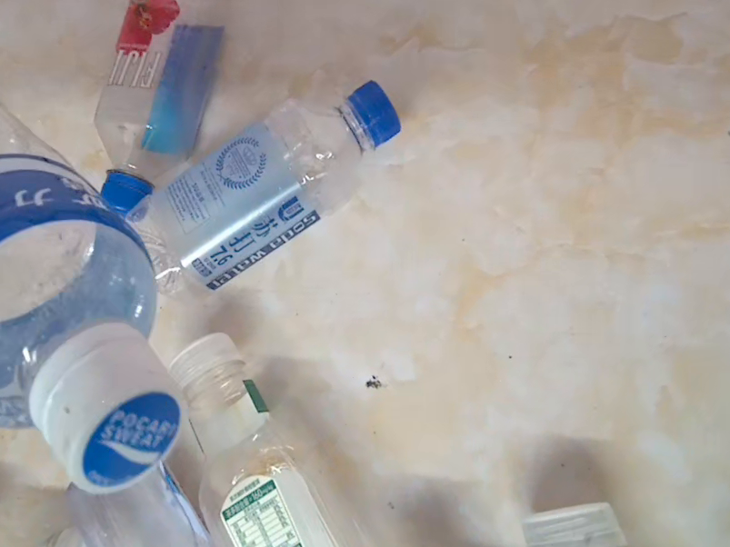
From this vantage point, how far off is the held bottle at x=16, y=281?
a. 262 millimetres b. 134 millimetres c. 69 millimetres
b.

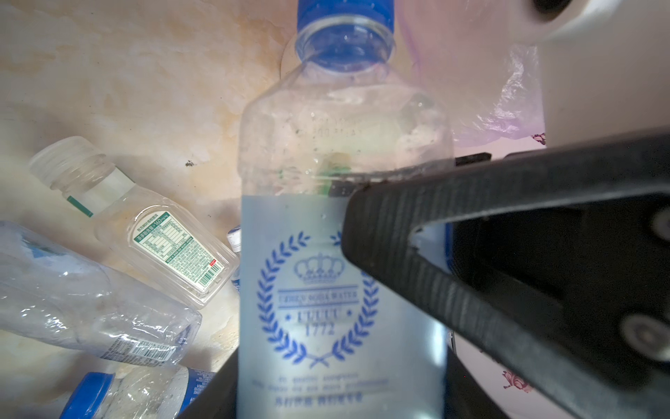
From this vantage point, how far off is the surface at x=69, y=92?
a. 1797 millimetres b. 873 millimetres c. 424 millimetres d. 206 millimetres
d.

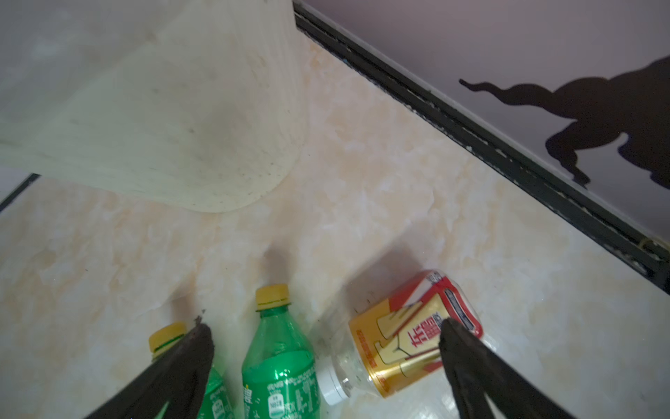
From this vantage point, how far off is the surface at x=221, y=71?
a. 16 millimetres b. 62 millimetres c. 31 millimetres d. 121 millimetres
d.

